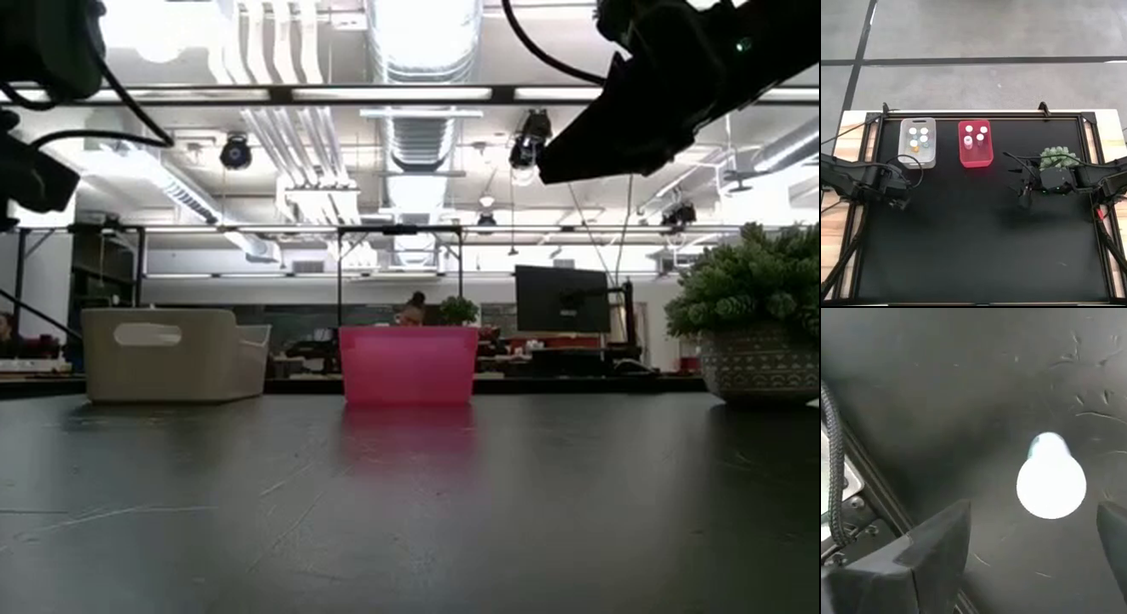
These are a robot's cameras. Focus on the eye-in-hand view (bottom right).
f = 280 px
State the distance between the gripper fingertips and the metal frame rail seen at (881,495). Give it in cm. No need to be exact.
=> That's about 14 cm.
